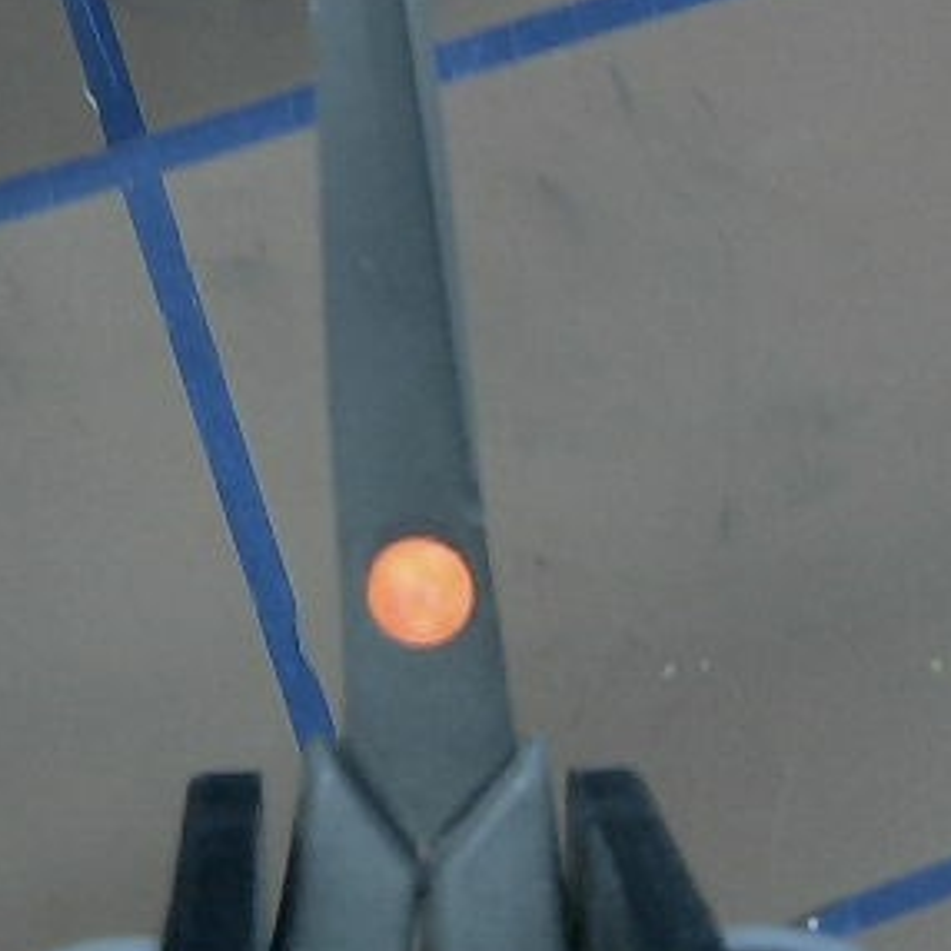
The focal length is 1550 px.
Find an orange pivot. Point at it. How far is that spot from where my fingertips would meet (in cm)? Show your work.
Where the fingertips would meet: pixel (414, 859), depth ≈ 16.0 cm
Orange pivot: pixel (420, 590), depth ≈ 15.2 cm
Ahead = object depth − fingertip depth = 15.2 − 16.0 = -0.8 cm
Right of the fingertips ≈ 0.0 cm
Down from the fingertips ≈ -3.0 cm
Total distance = √(ahead² + right² + down²) = √((-0.8)² + 0.0² + (-3.0)²) = 3.1 cm
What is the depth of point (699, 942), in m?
0.12
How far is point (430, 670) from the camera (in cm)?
15.0
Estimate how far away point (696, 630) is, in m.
0.39
